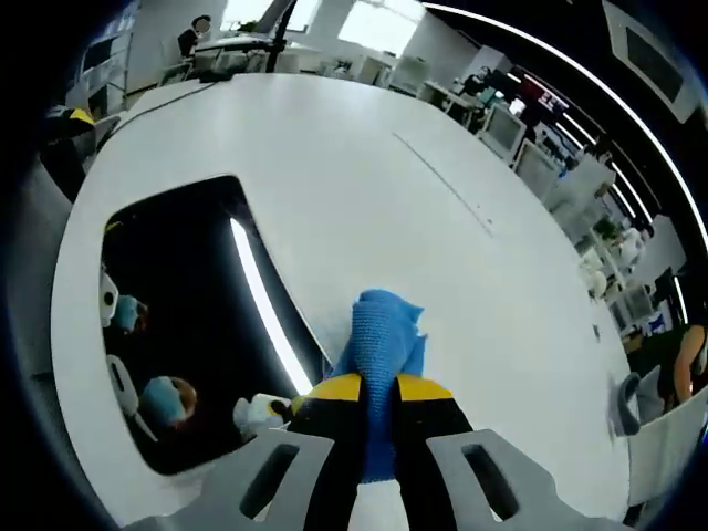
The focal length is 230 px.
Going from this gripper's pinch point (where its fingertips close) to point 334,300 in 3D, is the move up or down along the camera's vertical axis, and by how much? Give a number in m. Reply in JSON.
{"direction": "up", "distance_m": 0.035}

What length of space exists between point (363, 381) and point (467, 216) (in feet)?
1.003

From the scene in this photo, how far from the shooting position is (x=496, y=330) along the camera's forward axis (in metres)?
0.220

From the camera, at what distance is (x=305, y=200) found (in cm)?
21.5

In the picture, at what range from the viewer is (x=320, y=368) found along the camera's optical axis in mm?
135

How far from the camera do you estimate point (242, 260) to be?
153 millimetres

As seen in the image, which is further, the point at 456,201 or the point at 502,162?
the point at 502,162

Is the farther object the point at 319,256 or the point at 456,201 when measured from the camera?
the point at 456,201

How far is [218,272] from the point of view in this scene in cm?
14.0

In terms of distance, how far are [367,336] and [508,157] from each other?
6.586ft

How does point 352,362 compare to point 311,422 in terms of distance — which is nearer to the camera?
point 311,422

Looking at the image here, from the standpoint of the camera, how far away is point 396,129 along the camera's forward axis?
17.09 inches

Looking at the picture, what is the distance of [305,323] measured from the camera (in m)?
0.146

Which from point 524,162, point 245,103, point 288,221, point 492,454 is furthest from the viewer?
point 524,162

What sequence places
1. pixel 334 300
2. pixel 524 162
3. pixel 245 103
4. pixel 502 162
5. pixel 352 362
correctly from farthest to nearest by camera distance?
pixel 524 162
pixel 502 162
pixel 245 103
pixel 334 300
pixel 352 362

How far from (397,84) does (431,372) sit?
3.624 m

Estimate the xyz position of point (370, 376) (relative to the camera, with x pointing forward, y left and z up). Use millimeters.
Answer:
(98, 0, -47)

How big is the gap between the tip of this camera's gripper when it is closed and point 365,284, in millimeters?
77

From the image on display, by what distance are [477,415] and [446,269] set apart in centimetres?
14.9

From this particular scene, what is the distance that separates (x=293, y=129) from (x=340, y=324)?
293 millimetres

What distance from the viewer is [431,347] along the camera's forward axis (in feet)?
0.590

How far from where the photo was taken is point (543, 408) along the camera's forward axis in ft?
0.609

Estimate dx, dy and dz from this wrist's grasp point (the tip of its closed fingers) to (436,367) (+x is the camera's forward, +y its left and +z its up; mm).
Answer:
(43, -42, -21)

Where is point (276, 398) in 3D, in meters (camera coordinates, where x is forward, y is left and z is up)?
(0.112, 0.054, -0.072)

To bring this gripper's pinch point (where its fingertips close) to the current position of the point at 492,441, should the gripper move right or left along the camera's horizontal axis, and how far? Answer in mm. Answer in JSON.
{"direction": "right", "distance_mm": 25}

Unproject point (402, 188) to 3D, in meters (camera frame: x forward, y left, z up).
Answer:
(0.293, -0.043, 0.110)

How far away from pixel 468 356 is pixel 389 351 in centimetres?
12.0
